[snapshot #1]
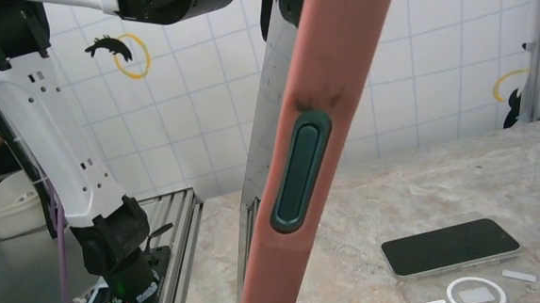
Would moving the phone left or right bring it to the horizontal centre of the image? left
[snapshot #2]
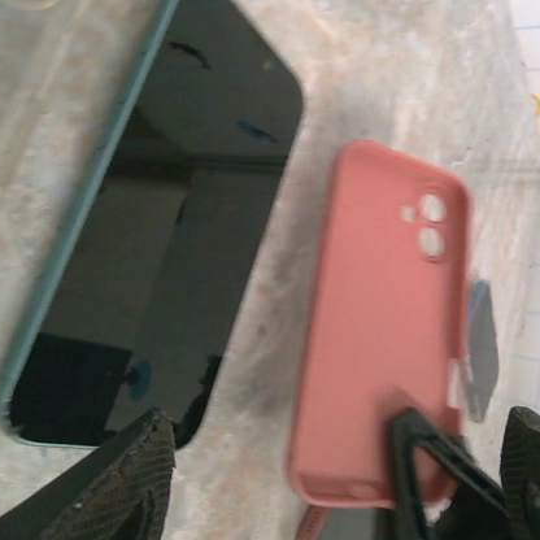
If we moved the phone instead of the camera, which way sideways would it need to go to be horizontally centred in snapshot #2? right
